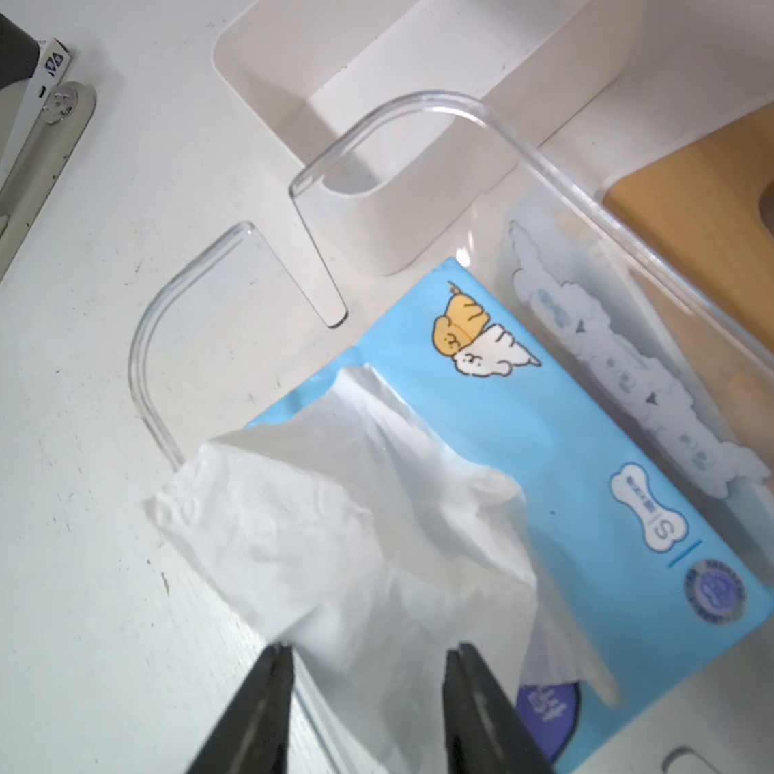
> how far sideways is the blue tissue paper pack from the tool tip
7.9 centimetres right
> By how much should the gripper move forward to bring its tips level with the blue tissue paper pack?
2.5 centimetres
